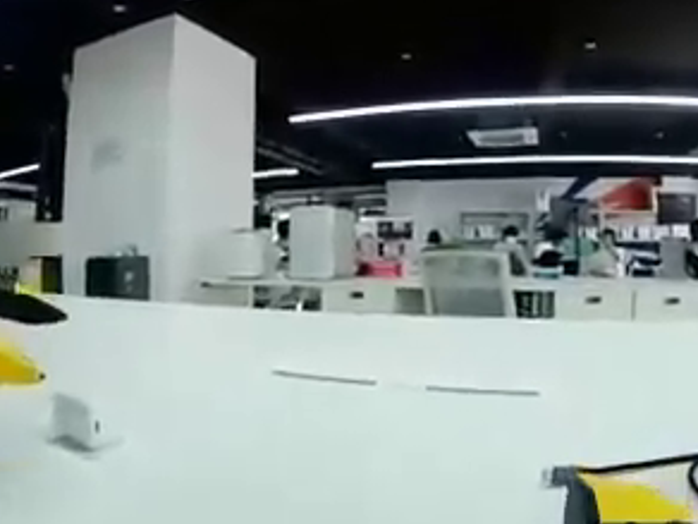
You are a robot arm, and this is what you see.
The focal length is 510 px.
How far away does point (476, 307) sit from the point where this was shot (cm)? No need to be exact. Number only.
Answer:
219
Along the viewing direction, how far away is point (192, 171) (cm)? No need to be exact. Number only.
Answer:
332
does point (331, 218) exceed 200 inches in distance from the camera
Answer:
No
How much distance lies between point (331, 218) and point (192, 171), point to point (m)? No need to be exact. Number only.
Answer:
1.19
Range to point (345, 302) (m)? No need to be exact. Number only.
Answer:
2.65
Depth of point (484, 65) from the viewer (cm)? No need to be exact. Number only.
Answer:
430
